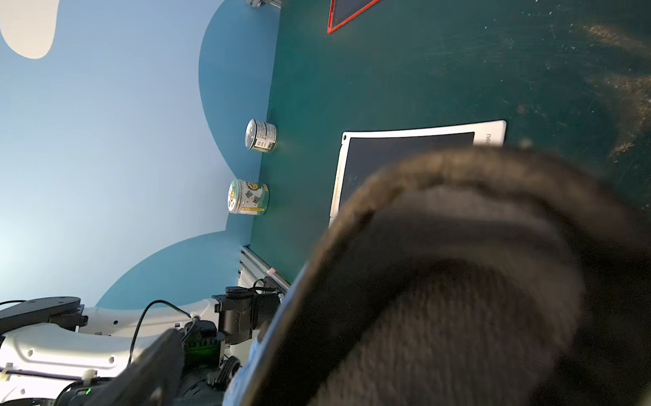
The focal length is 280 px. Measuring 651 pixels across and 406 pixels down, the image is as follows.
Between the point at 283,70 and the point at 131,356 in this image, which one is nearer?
the point at 131,356

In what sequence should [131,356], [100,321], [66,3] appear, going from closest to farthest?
[131,356]
[100,321]
[66,3]

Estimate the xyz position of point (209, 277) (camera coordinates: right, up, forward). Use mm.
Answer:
(-339, -199, 805)

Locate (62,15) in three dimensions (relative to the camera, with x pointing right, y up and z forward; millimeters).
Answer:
(-587, 389, 564)

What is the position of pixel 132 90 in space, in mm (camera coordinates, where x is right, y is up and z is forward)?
(-481, 260, 651)

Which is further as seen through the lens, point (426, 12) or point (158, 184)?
point (158, 184)

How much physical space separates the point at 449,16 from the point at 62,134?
2.604 feet

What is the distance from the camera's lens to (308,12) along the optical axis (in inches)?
25.34

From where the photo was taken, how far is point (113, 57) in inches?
24.46

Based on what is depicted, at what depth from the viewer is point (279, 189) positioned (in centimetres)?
67.7

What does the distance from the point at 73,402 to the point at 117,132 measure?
1.982ft

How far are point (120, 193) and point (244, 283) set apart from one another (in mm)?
391

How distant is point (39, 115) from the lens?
1.859 feet

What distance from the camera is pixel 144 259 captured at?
71.3 cm

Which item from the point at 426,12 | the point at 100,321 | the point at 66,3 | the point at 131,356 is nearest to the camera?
the point at 131,356

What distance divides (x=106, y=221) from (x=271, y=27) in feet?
2.198

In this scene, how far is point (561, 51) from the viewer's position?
0.246 metres

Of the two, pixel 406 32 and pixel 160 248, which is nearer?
pixel 406 32

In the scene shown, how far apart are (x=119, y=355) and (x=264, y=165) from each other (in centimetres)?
53.2

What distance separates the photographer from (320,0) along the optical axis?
1.970 feet

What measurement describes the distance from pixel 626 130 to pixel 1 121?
3.152 ft

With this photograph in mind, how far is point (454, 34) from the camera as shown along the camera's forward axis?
0.328 m

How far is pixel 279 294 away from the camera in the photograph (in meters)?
0.582
